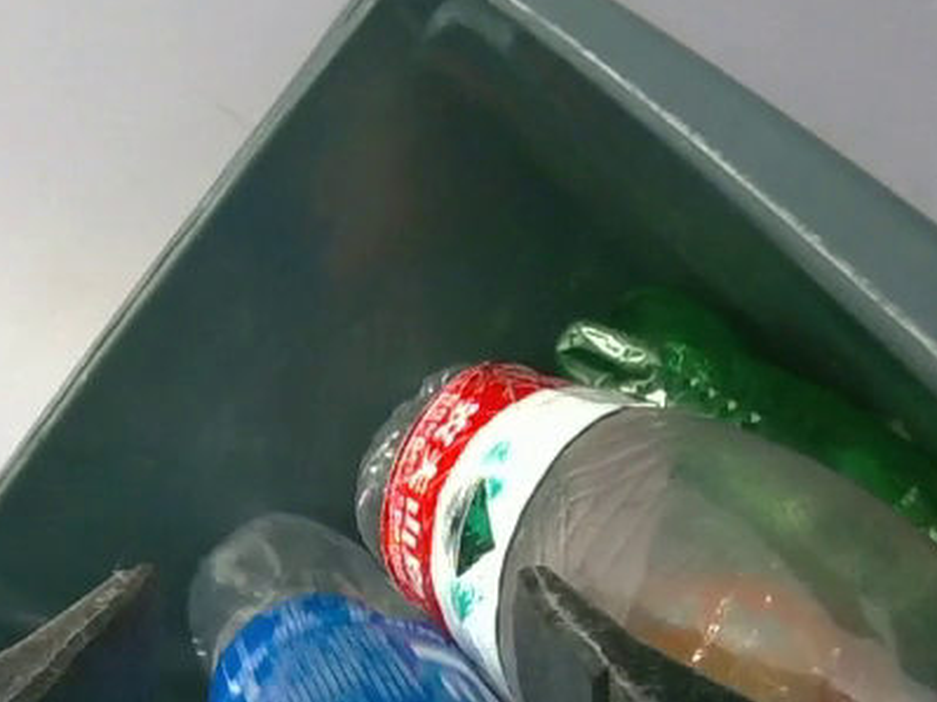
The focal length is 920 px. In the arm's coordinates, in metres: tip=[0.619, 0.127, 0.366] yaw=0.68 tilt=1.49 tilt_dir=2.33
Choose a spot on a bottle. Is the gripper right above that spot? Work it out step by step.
Bottle: at (745, 559)
Going straight down, the gripper lands at: (475, 644)
Error right in the image ~ 0.051 m
Error up in the image ~ -0.001 m
Image right, in the arm's axes = (cos(yaw), sin(yaw)) = (cos(0.68), sin(0.68)) = (0.778, 0.629)
Image up, in the arm's axes = (-sin(yaw), cos(yaw)) = (-0.629, 0.778)
Move = error right * image right + error up * image up = 0.051 * (0.778, 0.629) + (-0.001) * (-0.629, 0.778) = (0.040, 0.031) m
New position = tip + move = (0.619, 0.127) + (0.040, 0.031) = (0.659, 0.158) m
Length of the move = sqrt(0.040**2 + 0.031**2) = 0.051 m
Lined up (within 0.02 m)? 0.051 >= 0.02, so no
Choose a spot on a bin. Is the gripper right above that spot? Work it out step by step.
Bin: at (494, 153)
Going straight down, the gripper lands at: (475, 644)
Error right in the image ~ 0.013 m
Error up in the image ~ 0.137 m
Image right, in the arm's axes = (cos(yaw), sin(yaw)) = (cos(0.68), sin(0.68)) = (0.778, 0.629)
Image up, in the arm's axes = (-sin(yaw), cos(yaw)) = (-0.629, 0.778)
Move = error right * image right + error up * image up = 0.013 * (0.778, 0.629) + 0.137 * (-0.629, 0.778) = (-0.076, 0.115) m
New position = tip + move = (0.619, 0.127) + (-0.076, 0.115) = (0.543, 0.242) m
Length of the move = sqrt((-0.076)**2 + 0.115**2) = 0.138 m
Lined up (within 0.02 m)? 0.138 >= 0.02, so no
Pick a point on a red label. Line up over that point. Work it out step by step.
Red label: at (489, 388)
Going straight down, the gripper lands at: (475, 644)
Error right in the image ~ 0.001 m
Error up in the image ~ 0.066 m
Image right, in the arm's axes = (cos(yaw), sin(yaw)) = (cos(0.68), sin(0.68)) = (0.778, 0.629)
Image up, in the arm's axes = (-sin(yaw), cos(yaw)) = (-0.629, 0.778)
Move = error right * image right + error up * image up = 0.001 * (0.778, 0.629) + 0.066 * (-0.629, 0.778) = (-0.041, 0.052) m
New position = tip + move = (0.619, 0.127) + (-0.041, 0.052) = (0.578, 0.179) m
Length of the move = sqrt((-0.041)**2 + 0.052**2) = 0.066 m
Already lined up (within 0.02 m)? 0.066 >= 0.02, so no
